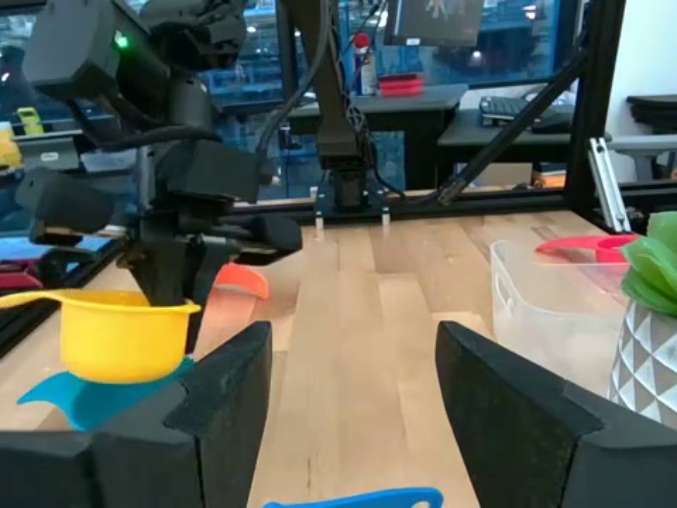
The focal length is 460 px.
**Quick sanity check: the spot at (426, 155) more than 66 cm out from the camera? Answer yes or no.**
yes

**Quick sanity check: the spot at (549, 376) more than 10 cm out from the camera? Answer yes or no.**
no

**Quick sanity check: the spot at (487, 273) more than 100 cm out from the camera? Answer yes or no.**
no

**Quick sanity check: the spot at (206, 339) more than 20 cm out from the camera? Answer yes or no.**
yes

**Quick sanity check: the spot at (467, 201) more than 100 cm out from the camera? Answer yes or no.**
no

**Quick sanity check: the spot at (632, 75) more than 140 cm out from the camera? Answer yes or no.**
yes

